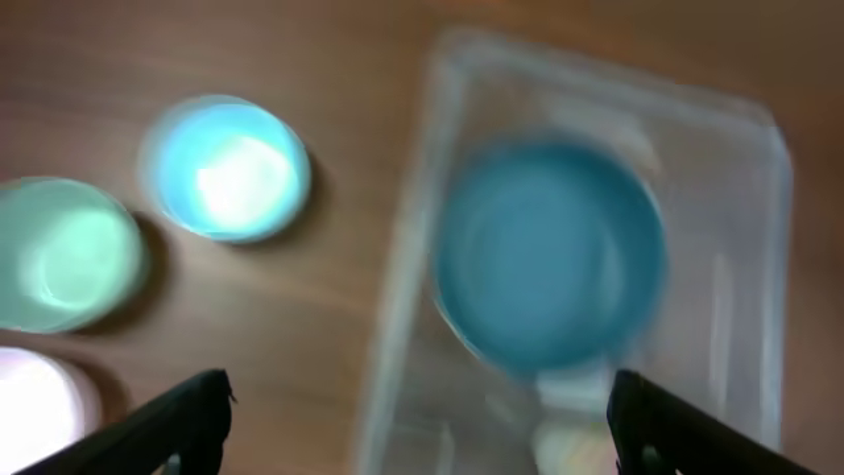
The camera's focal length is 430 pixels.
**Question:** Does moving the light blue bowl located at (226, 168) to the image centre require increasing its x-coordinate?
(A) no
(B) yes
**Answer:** B

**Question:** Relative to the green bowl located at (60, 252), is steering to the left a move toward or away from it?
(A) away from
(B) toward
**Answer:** B

